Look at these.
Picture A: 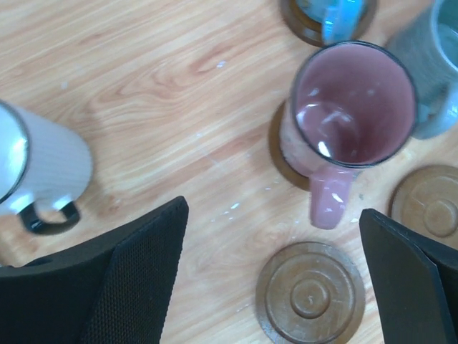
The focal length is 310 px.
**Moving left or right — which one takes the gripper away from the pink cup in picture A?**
left

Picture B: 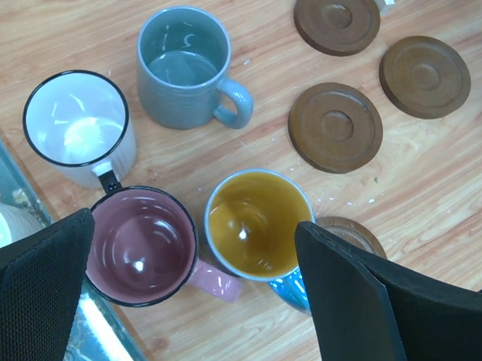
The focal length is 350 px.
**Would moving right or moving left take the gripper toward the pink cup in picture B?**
left

